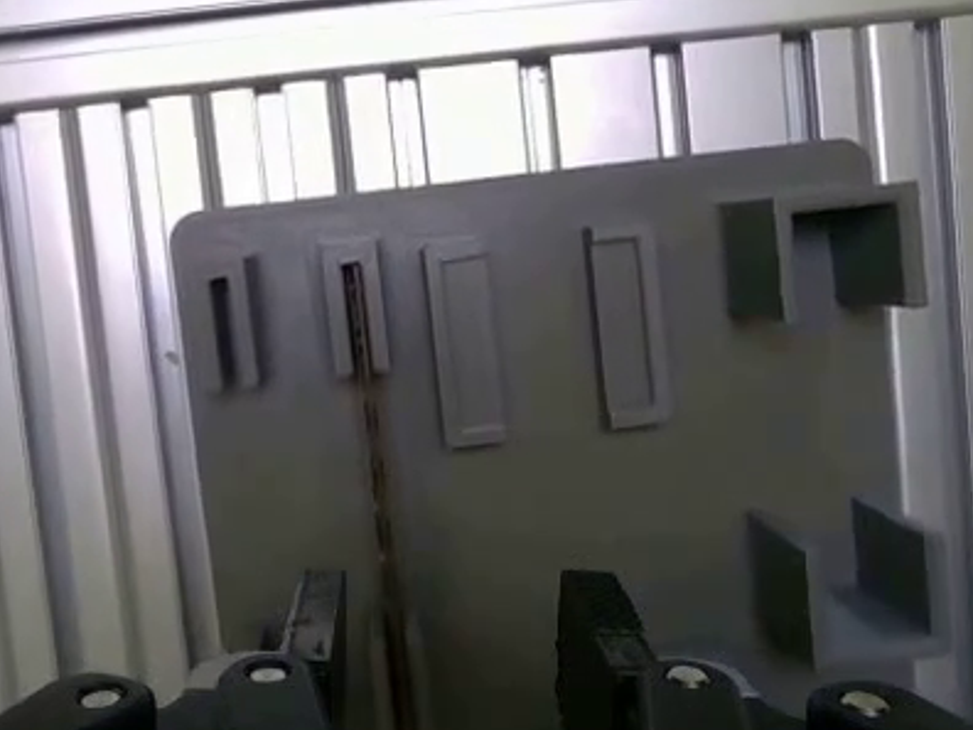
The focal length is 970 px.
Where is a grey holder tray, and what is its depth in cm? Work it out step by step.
Location: (627, 357)
Endpoints: (212, 555), (896, 477)
Size in the image = √((896 - 212)² + (555 - 477)²) = 688 px
Physical size ≈ 20.5 cm
Depth = focal length × physical size / size in the image = 970 × 20.5 / 688 = 28.9 cm
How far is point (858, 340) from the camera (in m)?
0.29
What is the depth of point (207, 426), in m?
0.28
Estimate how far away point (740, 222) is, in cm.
26.7
